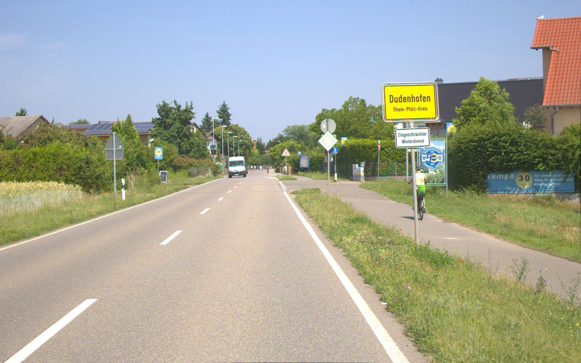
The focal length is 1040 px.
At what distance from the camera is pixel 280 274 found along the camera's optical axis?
14.6 metres

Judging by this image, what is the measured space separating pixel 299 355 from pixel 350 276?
5.93 m

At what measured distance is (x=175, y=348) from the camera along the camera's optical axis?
28.3 ft

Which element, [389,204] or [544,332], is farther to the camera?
[389,204]

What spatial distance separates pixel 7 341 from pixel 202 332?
1.74 m

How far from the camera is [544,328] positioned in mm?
9288

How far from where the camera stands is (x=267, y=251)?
18.4 meters

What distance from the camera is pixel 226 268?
1531 centimetres

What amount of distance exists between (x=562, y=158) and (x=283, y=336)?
38586 mm

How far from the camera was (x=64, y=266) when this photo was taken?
16.1 metres

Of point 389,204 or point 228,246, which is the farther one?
point 389,204

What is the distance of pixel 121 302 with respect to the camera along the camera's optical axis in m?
11.6

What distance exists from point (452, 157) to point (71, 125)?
24.7m

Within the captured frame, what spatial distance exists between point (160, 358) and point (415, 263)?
20.6ft

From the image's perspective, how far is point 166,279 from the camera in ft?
45.7

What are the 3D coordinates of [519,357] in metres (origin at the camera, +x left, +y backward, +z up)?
(-1.77, -7.96, -1.37)

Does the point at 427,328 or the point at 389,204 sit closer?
the point at 427,328

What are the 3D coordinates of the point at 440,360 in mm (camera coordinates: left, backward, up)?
(-1182, -8069, -1411)

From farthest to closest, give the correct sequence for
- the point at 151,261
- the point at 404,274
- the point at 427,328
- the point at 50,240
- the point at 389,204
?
the point at 389,204
the point at 50,240
the point at 151,261
the point at 404,274
the point at 427,328

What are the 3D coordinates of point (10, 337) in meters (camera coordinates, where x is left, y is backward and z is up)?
(2.50, -9.31, -1.43)

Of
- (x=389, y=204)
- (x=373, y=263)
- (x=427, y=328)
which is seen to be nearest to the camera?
(x=427, y=328)

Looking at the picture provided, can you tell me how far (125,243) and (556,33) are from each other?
146ft

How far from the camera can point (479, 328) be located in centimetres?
917
